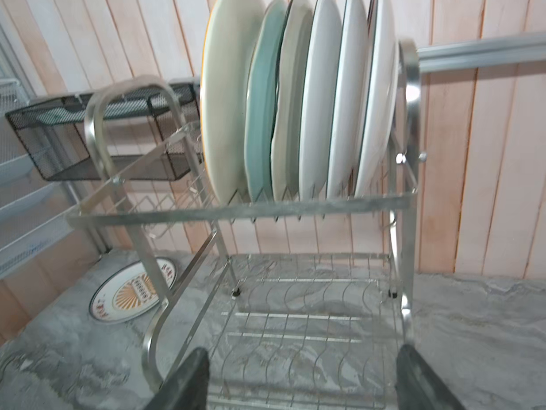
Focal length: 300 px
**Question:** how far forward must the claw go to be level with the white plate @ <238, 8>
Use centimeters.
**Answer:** 20.8 cm.

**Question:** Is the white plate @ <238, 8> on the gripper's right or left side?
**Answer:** Left.

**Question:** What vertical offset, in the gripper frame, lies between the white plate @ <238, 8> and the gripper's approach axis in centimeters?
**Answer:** Up 10.4 cm.

